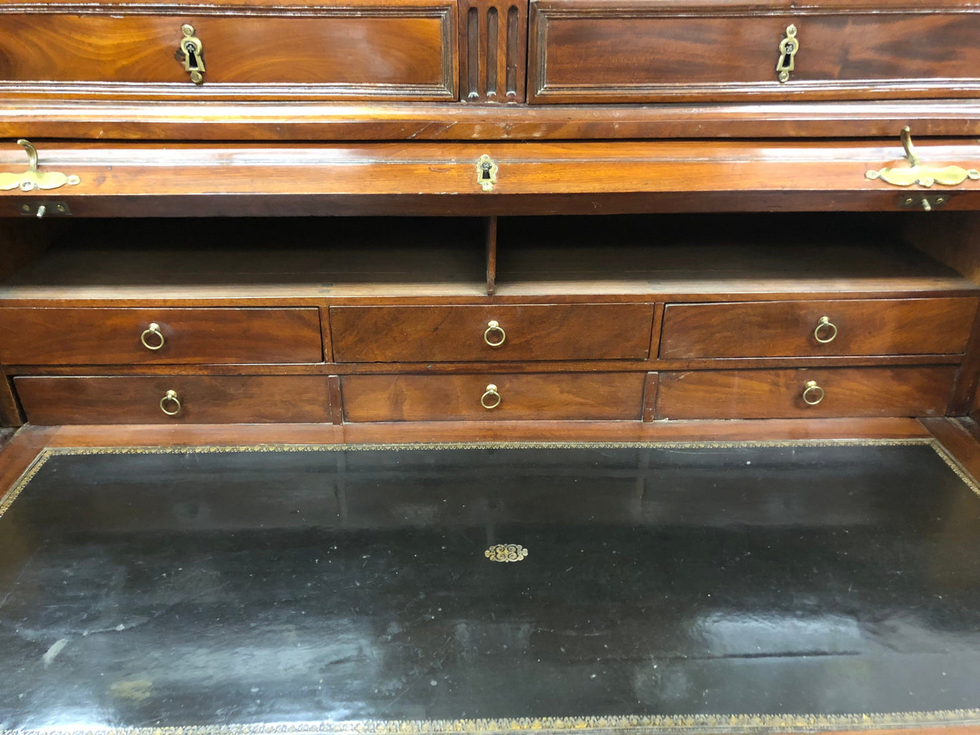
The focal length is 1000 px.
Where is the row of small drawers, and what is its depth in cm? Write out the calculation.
Pixel: (487, 393)
Opposite edges: (21, 400), (947, 393)
Span in pixels = sqrt((947 - 21)**2 + (400 - 393)**2) = 926 px
Actual span ~ 93.4 cm
Distance = focal length * actual span / span in pixels = 1000 * 93.4 / 926 = 100.9 cm
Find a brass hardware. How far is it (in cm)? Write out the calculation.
Pixel: (192, 54)
Opposite edges: (185, 22), (198, 83)
Span in pixels = sqrt((198 - 185)**2 + (83 - 22)**2) = 62 px
Actual span ~ 5.6 cm
Distance = focal length * actual span / span in pixels = 1000 * 5.6 / 62 = 90.3 cm
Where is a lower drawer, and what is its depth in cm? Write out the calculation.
Pixel: (182, 405)
Opposite edges: (22, 399), (328, 399)
Span in pixels = 328 - 22 = 306 px
Actual span ~ 30.5 cm
Distance = focal length * actual span / span in pixels = 1000 * 30.5 / 306 = 99.7 cm
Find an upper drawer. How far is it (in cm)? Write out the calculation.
Pixel: (489, 333)
Opposite edges: (334, 333), (651, 327)
Span in pixels = sqrt((651 - 334)**2 + (333 - 327)**2) = 317 px
Actual span ~ 30.7 cm
Distance = focal length * actual span / span in pixels = 1000 * 30.7 / 317 = 96.8 cm
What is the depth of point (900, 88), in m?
0.921
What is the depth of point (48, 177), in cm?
87.7
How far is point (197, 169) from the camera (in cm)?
88.7
